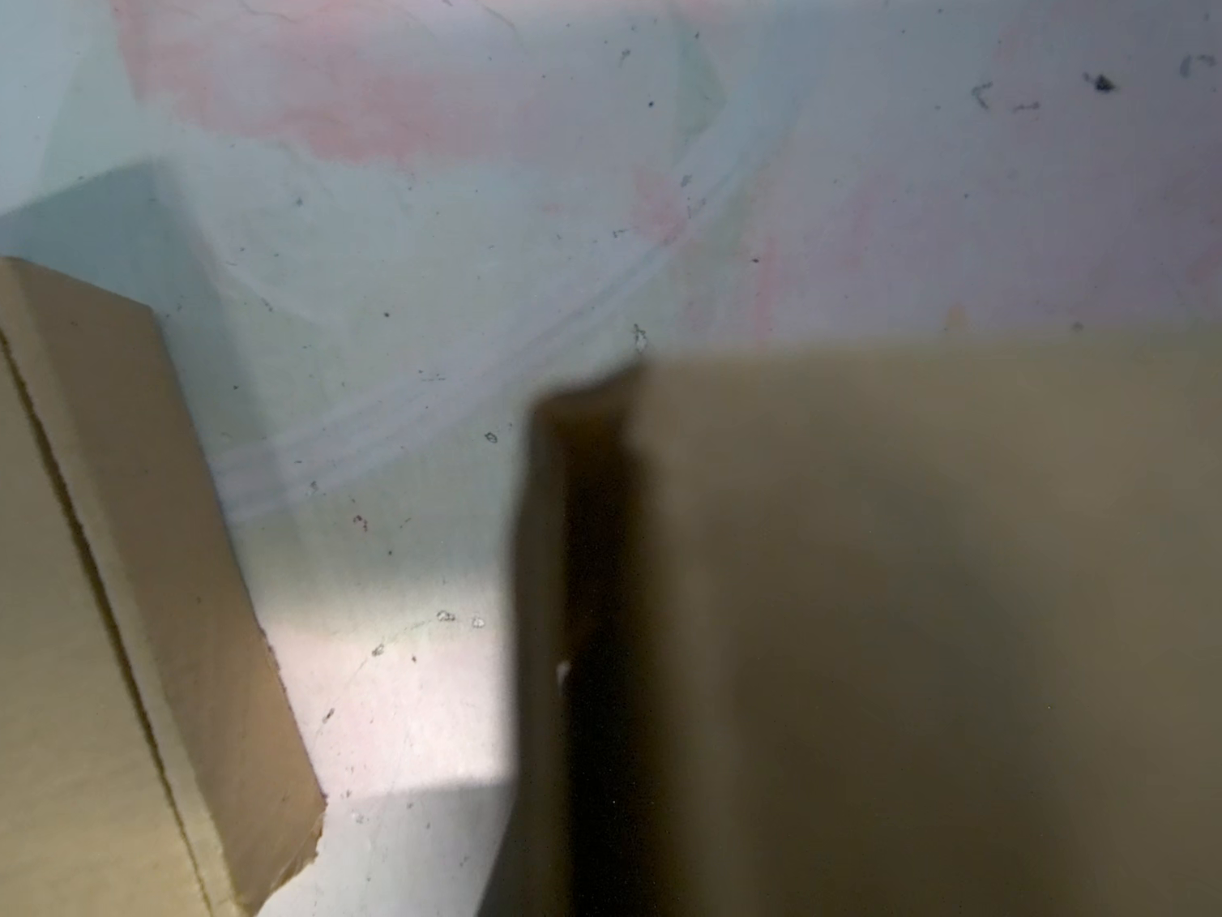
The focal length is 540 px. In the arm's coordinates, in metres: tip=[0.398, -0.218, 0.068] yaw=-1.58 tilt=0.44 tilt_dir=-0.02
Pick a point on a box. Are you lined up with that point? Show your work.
Box: at (54, 756)
Where the gripper would land: (548, 665)
Offset right in the image ~ -0.104 m
Offset up in the image ~ -0.004 m
Image right, in the arm's axes = (cos(yaw), sin(yaw)) = (cos(-1.58), sin(-1.58)) = (-0.009, -1.000)
Image up, in the arm's axes = (-sin(yaw), cos(yaw)) = (1.000, -0.009)
Move = offset right * image right + offset up * image up = -0.104 * (-0.009, -1.000) + (-0.004) * (1.000, -0.009) = (-0.003, 0.104) m
Target = tip + move = (0.398, -0.218) + (-0.003, 0.104) = (0.395, -0.114) m
Distance to move = sqrt((-0.003)**2 + 0.104**2) = 0.104 m
Lined up (within 0.02 m)? 0.104 >= 0.02, so no
